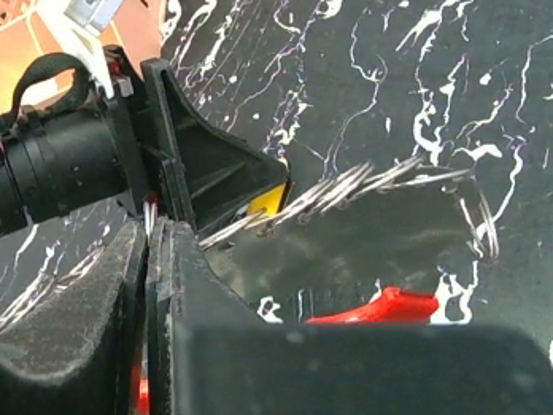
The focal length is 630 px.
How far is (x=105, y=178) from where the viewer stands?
1.086ft

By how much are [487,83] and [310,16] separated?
152 millimetres

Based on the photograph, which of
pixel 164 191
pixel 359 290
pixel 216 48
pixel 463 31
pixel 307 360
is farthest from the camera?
pixel 216 48

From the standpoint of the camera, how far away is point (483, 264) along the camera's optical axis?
0.328 meters

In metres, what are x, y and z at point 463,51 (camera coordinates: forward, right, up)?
(0.389, 0.111, 0.094)

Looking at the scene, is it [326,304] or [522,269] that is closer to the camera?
[522,269]

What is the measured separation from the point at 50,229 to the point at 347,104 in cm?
27.2

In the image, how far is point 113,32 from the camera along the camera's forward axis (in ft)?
1.687

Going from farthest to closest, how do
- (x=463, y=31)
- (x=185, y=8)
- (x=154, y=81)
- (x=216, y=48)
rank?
(x=185, y=8), (x=216, y=48), (x=463, y=31), (x=154, y=81)

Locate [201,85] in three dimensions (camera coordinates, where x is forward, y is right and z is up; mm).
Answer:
(498, -61, 99)

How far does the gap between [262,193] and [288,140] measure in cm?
5.6

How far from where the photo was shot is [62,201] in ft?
1.068

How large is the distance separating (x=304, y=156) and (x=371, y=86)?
2.44 inches

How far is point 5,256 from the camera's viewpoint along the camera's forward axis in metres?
0.529

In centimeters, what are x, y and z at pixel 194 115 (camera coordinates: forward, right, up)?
(33.1, -4.4, 5.0)

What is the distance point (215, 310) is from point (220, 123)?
38.7 cm

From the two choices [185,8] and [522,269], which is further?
[185,8]

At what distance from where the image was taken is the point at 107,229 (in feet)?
1.571

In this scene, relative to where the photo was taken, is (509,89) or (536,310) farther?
(509,89)

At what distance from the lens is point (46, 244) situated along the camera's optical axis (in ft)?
1.668

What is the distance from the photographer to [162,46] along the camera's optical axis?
549 mm

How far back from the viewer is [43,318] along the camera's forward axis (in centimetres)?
8.3

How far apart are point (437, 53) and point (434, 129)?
5.6cm
